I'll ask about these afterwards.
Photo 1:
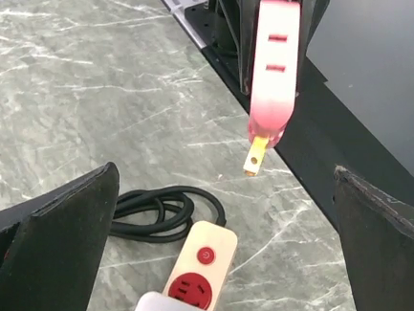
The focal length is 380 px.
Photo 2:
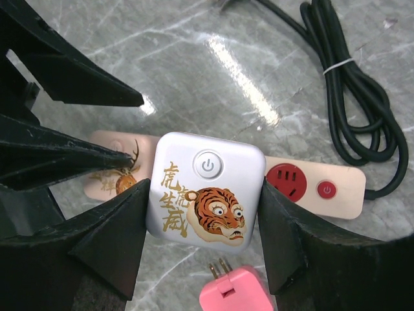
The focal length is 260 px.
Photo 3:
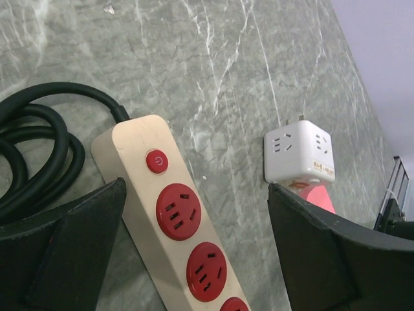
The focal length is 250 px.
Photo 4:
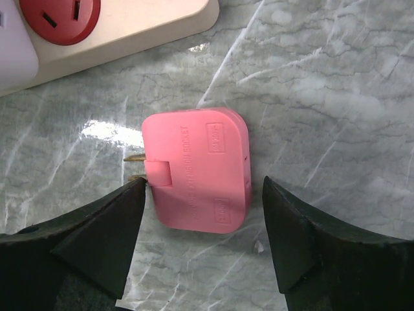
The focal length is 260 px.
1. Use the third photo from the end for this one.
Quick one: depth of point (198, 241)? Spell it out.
One hundred twenty-seven millimetres
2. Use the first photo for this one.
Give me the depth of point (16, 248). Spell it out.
Eighty-nine millimetres
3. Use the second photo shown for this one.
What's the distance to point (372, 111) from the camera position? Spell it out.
Two hundred thirty-six millimetres
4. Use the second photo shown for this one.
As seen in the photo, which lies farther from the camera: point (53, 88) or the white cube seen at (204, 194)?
Point (53, 88)
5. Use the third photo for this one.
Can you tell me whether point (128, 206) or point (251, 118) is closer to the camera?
Point (128, 206)
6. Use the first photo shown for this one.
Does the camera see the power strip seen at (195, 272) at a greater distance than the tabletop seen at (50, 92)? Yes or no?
No
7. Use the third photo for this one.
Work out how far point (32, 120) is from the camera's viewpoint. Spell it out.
One hundred fifty millimetres
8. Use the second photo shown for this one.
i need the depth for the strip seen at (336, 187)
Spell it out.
Two hundred twenty-one millimetres
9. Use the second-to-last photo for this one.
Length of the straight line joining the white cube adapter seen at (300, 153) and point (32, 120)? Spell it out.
Two hundred nineteen millimetres
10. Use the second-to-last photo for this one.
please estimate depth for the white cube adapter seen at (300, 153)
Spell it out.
Two hundred forty-six millimetres
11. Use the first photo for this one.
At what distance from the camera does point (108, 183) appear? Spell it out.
One hundred forty-five millimetres
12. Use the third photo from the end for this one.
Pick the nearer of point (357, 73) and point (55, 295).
Point (55, 295)
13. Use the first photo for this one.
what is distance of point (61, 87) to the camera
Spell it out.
Four hundred eighty-five millimetres
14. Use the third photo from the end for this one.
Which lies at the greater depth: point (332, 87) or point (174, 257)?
Point (174, 257)
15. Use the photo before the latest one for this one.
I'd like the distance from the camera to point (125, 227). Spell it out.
One hundred seventy-three millimetres
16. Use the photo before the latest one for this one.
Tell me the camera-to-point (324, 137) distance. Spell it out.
Two hundred seventy millimetres
